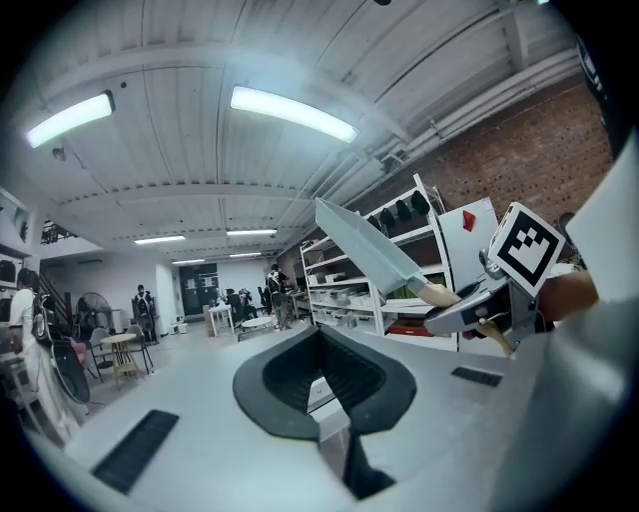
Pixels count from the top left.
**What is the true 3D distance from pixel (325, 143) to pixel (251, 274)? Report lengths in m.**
5.57 m

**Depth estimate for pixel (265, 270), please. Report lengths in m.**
6.19 m

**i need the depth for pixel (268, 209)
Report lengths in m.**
3.40 m

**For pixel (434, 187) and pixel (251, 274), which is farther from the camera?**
pixel (251, 274)

